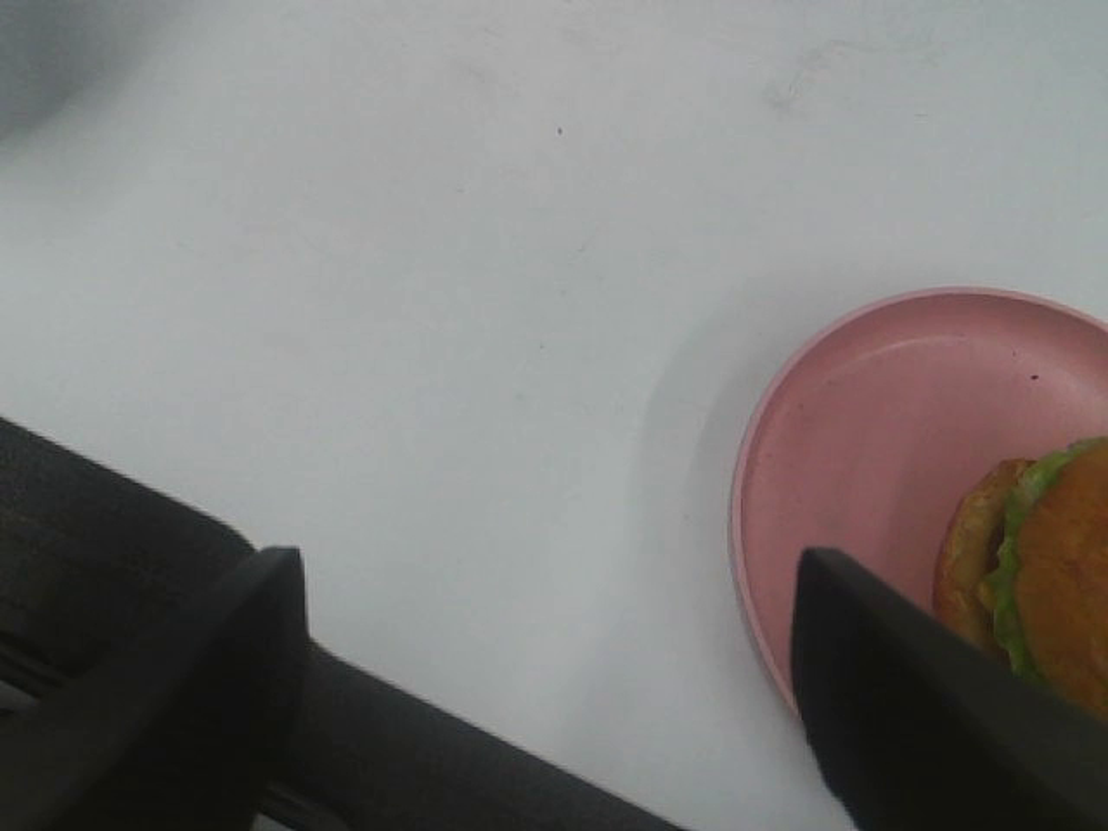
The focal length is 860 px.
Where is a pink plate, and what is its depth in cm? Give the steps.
Pixel: (932, 385)
Edge pixels: (793, 358), (949, 517)
Size in pixels = sqrt((949 - 793)^2 + (517 - 358)^2) = 223 px
Actual size ≈ 8.7 cm
Depth = focal length * actual size / size in pixels = 860 * 8.7 / 223 = 33.6 cm
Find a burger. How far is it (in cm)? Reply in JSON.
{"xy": [1022, 570], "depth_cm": 27.0}
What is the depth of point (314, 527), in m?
0.33
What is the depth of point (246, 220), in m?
0.36
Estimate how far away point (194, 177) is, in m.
0.37
